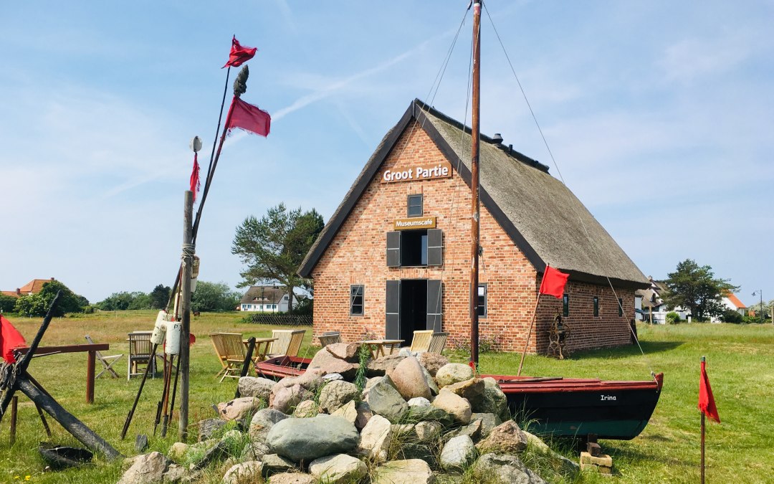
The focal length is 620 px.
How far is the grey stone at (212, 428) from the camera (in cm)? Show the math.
Edges: (198, 440), (222, 419)
Physical size ≈ 34.0 cm
Size in pixels = √((222 − 198)² + (440 − 419)²) = 32 px
Distance from the camera = focal length × physical size / size in pixels = 620 × 34.0 / 32 = 658.8 cm
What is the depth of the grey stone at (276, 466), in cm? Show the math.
Edges: (261, 471), (295, 463)
Physical size ≈ 30.6 cm
Size in pixels = √((295 − 261)² + (471 − 463)²) = 35 px
Distance from the camera = focal length × physical size / size in pixels = 620 × 30.6 / 35 = 542.1 cm
